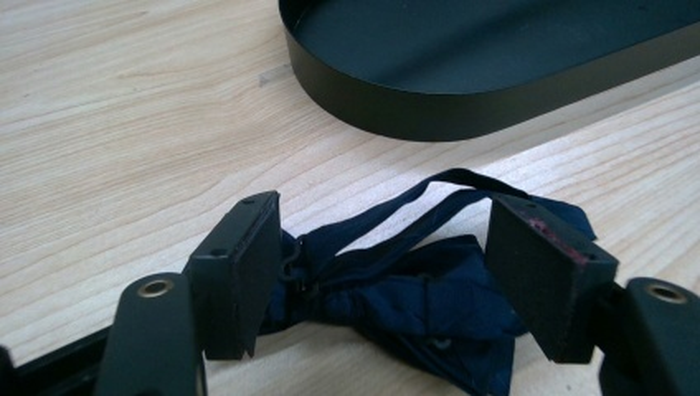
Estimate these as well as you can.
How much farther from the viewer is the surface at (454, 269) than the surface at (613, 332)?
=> The surface at (454, 269) is farther by 5.6 cm.
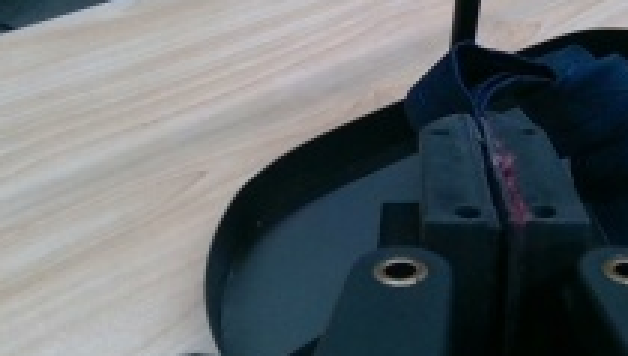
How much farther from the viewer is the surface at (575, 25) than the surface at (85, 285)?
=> The surface at (575, 25) is farther by 9.9 cm.
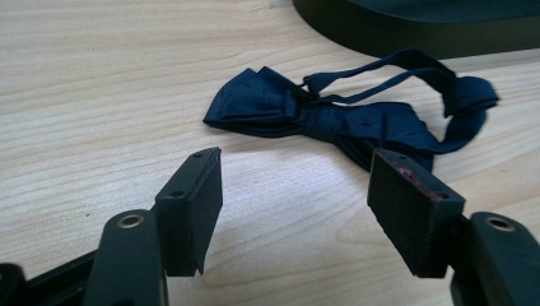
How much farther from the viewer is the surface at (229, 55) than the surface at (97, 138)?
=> The surface at (229, 55) is farther by 4.4 cm.
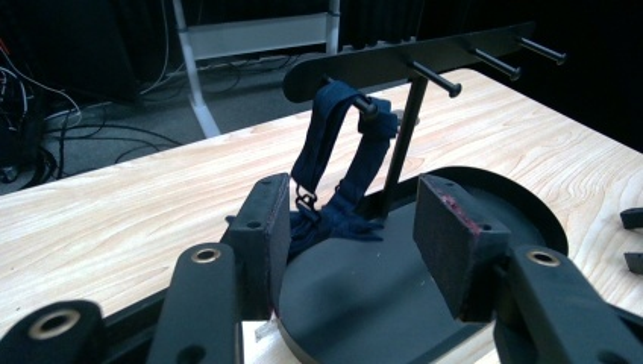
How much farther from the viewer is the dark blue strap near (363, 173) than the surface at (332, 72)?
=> The dark blue strap near (363, 173) is farther by 3.3 cm.
